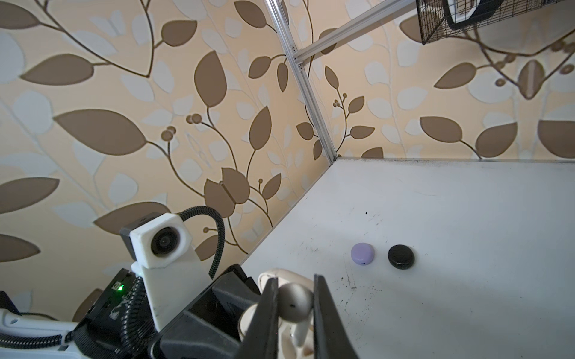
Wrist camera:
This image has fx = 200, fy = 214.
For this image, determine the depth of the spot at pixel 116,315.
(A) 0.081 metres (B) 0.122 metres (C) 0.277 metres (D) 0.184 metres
D
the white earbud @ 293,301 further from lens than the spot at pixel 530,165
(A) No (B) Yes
A
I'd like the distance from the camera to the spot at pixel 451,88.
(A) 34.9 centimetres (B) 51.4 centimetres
B
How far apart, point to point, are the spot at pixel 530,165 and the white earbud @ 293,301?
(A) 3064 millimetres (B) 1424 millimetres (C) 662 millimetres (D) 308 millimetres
C
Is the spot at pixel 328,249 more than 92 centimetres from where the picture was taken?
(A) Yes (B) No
B
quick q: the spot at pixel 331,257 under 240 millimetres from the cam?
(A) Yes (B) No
B
